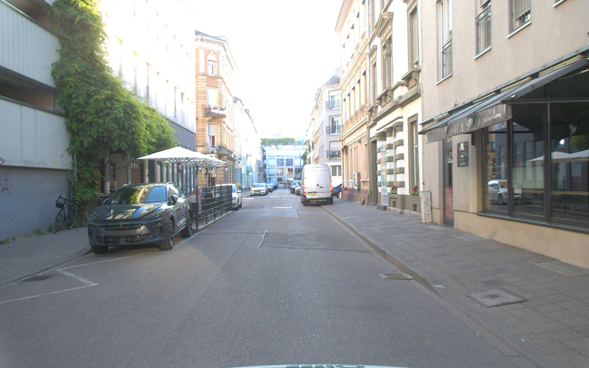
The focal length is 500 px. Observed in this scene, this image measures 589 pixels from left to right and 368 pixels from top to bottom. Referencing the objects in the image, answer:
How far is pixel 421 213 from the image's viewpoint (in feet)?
57.5

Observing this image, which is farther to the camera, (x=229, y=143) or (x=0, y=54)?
(x=229, y=143)

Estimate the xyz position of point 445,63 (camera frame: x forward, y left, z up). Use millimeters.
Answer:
(14709, -4336, 3322)

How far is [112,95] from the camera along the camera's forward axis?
16.3 meters

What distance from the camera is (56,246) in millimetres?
12509

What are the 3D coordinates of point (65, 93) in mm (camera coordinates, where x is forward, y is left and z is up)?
(15632, 7388, 2616)

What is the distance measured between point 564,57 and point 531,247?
341 cm

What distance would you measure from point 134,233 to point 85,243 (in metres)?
2.96

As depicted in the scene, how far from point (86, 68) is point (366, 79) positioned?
16.9m

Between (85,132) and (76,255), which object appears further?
(85,132)

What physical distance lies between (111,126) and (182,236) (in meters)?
4.50

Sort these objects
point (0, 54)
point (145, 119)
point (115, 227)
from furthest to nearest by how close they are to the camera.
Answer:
point (145, 119) → point (0, 54) → point (115, 227)

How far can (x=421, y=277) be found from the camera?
844 centimetres

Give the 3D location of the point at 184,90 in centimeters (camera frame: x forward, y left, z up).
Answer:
(3522, 813, 611)

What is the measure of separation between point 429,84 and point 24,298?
1287 centimetres

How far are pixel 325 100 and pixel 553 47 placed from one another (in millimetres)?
47991

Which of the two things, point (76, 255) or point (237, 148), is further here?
point (237, 148)

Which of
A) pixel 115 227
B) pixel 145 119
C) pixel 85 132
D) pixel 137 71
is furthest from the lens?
pixel 137 71

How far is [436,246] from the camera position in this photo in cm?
1129

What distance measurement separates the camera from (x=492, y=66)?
11153 millimetres

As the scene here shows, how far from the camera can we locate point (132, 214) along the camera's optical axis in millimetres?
11226

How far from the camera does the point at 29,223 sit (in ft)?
45.1

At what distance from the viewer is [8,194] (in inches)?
503
